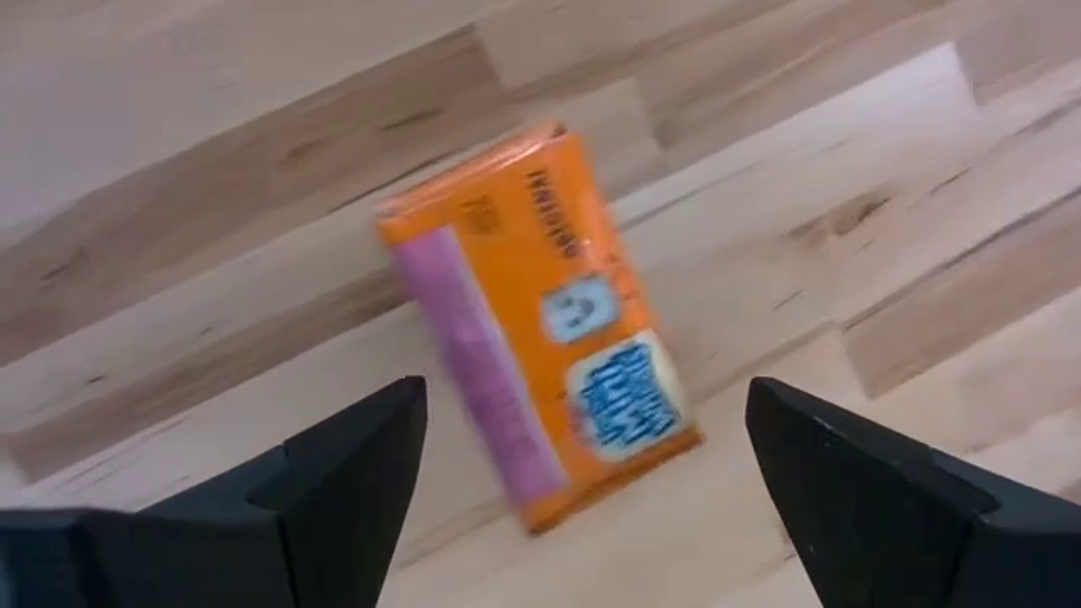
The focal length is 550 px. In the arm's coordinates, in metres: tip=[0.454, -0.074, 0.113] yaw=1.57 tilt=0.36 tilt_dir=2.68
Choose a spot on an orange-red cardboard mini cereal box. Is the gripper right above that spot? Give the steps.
Orange-red cardboard mini cereal box: pixel (541, 321)
Going straight down, the gripper lands at: (595, 404)
Error right in the image ≈ -0.011 m
Error up in the image ≈ 0.017 m
Image right, in the arm's axes = (cos(yaw), sin(yaw)) = (cos(1.57), sin(1.57)) = (0.001, 1.000)
Image up, in the arm's axes = (-sin(yaw), cos(yaw)) = (-1.000, 0.001)
Move = error right × image right + error up × image up = -0.011 × (0.001, 1.000) + 0.017 × (-1.000, 0.001) = (-0.017, -0.011) m
Target = tip + move = (0.454, -0.074) + (-0.017, -0.011) = (0.437, -0.085) m
Distance to move = √((-0.017)² + (-0.011)²) = 0.02025 m
Lined up (within 0.02 m)? 0.02025 ≥ 0.02, so no
